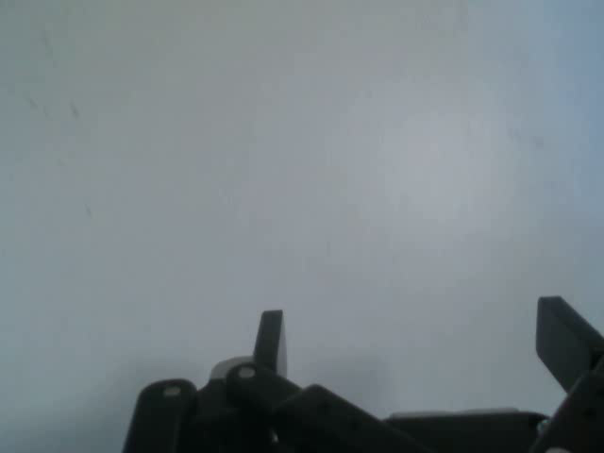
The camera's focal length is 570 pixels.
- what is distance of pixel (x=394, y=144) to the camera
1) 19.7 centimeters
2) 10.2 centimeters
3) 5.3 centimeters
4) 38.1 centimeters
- 4
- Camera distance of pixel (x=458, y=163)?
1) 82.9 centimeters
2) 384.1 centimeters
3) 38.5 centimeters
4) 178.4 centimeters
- 3
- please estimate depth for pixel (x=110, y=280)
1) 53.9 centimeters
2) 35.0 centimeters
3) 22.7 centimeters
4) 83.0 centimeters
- 2
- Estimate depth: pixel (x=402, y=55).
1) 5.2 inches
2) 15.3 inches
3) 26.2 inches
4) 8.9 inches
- 2
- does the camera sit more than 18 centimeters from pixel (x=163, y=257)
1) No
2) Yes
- 2
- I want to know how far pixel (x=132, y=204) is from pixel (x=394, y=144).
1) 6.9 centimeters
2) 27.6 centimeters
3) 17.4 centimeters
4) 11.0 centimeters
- 3
